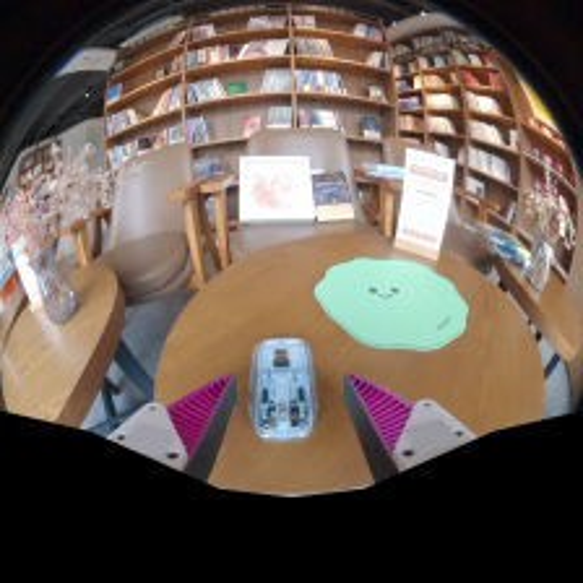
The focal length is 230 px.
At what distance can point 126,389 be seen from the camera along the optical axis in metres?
0.68

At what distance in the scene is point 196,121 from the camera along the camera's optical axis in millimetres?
1312

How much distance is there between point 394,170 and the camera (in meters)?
0.65

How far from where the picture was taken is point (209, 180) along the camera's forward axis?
688 millimetres

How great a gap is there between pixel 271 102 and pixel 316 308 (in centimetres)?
205.7

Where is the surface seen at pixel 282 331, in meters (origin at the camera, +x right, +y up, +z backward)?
(-0.011, -0.049, -0.271)

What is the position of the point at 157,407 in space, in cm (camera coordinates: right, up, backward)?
(-6.9, -6.0, -9.1)

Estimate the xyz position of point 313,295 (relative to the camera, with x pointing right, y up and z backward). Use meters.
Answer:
(0.031, -0.007, -0.327)

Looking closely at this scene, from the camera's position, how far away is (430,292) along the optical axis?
323 mm

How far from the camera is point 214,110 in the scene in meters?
1.45

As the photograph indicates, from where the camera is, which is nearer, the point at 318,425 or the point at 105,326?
the point at 318,425

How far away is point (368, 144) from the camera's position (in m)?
1.81

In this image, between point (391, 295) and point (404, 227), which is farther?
point (404, 227)

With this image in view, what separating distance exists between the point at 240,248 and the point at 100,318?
47.4 centimetres

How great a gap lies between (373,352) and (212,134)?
2.09 meters

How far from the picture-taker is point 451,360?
0.22m

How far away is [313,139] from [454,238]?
2.518 feet

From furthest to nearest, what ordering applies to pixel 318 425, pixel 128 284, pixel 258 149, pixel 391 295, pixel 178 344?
pixel 258 149, pixel 128 284, pixel 391 295, pixel 178 344, pixel 318 425

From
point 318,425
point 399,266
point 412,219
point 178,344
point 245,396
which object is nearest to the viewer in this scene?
point 318,425

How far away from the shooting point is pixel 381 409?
9.8 centimetres

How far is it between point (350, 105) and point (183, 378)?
234.7cm

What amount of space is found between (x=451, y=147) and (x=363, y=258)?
3.02m

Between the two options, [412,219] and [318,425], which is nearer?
[318,425]
